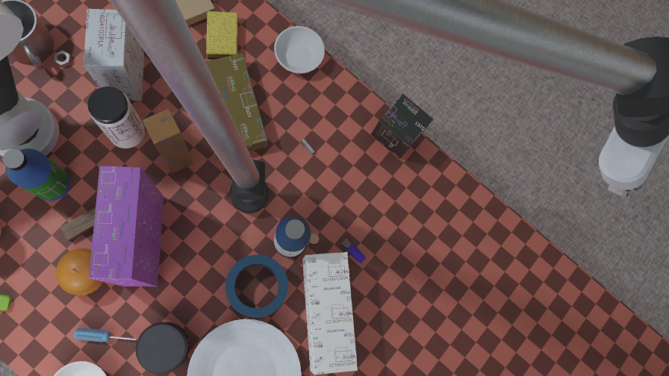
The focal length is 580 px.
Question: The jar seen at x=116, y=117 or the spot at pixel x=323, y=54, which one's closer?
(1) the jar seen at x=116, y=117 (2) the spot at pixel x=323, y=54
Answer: (1) the jar seen at x=116, y=117

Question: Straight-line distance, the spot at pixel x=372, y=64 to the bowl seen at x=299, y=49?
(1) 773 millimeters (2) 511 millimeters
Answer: (1) 773 millimeters

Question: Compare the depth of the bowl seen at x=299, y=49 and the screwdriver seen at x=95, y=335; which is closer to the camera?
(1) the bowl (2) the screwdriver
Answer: (2) the screwdriver

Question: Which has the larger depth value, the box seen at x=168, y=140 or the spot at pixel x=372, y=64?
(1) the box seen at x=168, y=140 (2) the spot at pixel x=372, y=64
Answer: (2) the spot at pixel x=372, y=64

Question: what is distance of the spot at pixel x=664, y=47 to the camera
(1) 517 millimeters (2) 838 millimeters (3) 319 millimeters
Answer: (1) 517 millimeters

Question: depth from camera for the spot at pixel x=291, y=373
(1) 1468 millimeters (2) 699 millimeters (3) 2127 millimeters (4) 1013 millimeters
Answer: (4) 1013 millimeters

